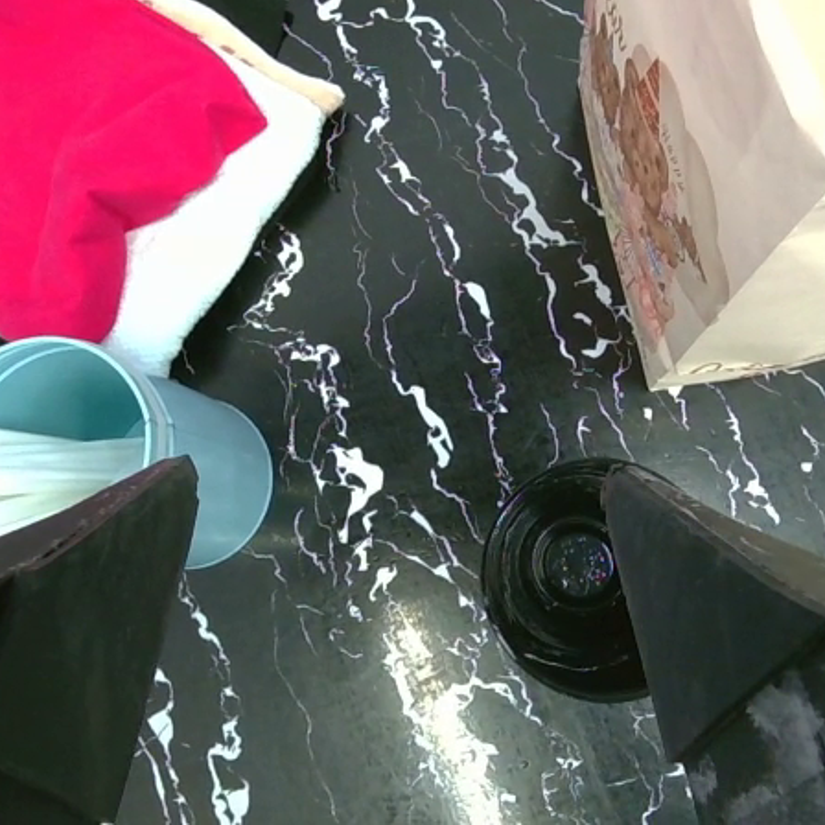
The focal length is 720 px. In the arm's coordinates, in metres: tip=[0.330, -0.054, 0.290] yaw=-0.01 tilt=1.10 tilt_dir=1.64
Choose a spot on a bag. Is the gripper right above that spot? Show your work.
Bag: pixel (789, 96)
Spot straight below the gripper: (472, 531)
Offset right in the picture ≈ 0.090 m
Offset up in the picture ≈ 0.093 m
Picture right, in the arm's axes = (cos(yaw), sin(yaw)) = (cos(-0.01), sin(-0.01)) = (1.000, -0.010)
Picture up, in the arm's axes = (-sin(yaw), cos(yaw)) = (0.010, 1.000)
Move = offset right × picture right + offset up × picture up = 0.090 × (1.000, -0.010) + 0.093 × (0.010, 1.000) = (0.091, 0.092) m
New position = tip + move = (0.330, -0.054) + (0.091, 0.092) = (0.421, 0.038) m
Length of the move = √(0.091² + 0.092²) = 0.129 m
Lined up (within 0.02 m)? 0.129 ≥ 0.02, so no
